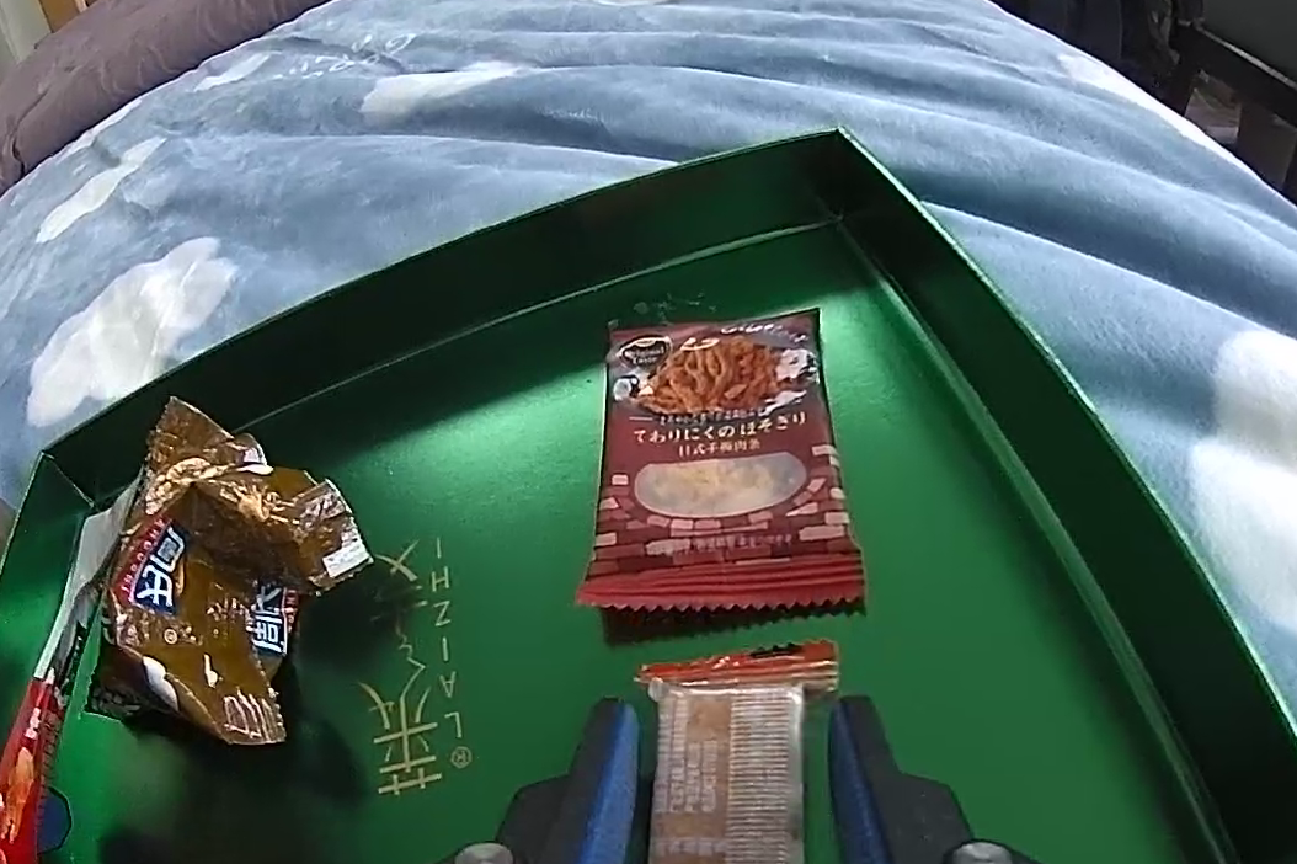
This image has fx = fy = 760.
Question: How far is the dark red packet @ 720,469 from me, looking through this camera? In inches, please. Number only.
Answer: 6.3

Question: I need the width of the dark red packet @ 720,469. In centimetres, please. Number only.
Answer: 5.1

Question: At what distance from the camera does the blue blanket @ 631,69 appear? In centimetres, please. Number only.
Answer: 30.3

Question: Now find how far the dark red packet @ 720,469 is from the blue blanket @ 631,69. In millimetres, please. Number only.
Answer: 247

